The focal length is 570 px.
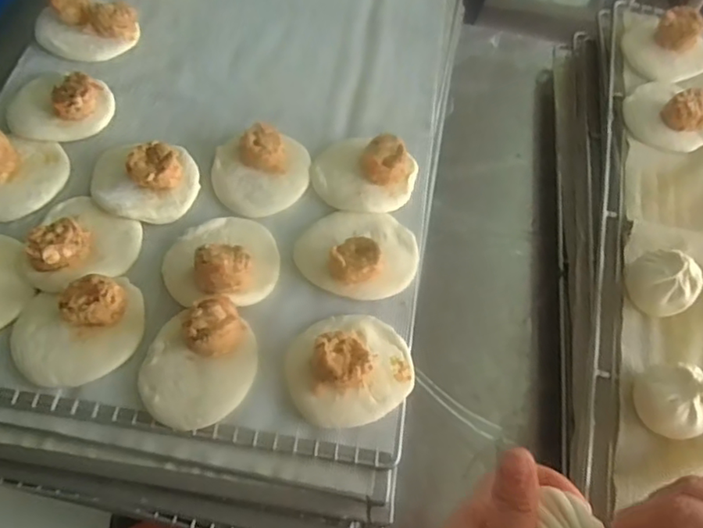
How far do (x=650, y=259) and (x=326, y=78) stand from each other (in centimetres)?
33.2

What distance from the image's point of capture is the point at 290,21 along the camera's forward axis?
0.593m

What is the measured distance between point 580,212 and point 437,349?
0.627ft

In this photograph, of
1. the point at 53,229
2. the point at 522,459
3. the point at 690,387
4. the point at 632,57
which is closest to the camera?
the point at 522,459

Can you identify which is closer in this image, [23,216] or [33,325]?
[33,325]

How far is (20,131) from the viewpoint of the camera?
1.569 feet

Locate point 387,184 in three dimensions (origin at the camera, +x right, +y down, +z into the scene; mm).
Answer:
(31, -67, 483)

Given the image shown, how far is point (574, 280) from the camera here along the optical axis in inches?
20.48

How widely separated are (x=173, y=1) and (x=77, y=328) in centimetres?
36.2

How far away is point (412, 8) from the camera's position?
1.995ft

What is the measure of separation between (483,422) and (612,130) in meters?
0.304

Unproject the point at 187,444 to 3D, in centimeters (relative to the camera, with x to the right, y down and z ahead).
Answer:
(-11.2, 12.4, 39.0)

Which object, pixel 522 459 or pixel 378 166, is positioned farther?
pixel 378 166

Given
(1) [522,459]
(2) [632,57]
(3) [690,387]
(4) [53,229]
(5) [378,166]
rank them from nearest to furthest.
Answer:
1. (1) [522,459]
2. (3) [690,387]
3. (4) [53,229]
4. (5) [378,166]
5. (2) [632,57]

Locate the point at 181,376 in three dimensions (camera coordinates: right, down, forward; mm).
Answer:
(-118, 78, 397)

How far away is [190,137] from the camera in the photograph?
1.658 feet

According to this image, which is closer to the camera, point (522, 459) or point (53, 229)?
point (522, 459)

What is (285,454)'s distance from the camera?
1.284ft

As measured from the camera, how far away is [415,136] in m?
0.525

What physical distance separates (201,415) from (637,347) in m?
0.327

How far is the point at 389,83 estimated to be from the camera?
0.558 m

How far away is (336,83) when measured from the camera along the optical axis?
0.554m

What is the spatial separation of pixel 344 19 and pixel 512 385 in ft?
1.336
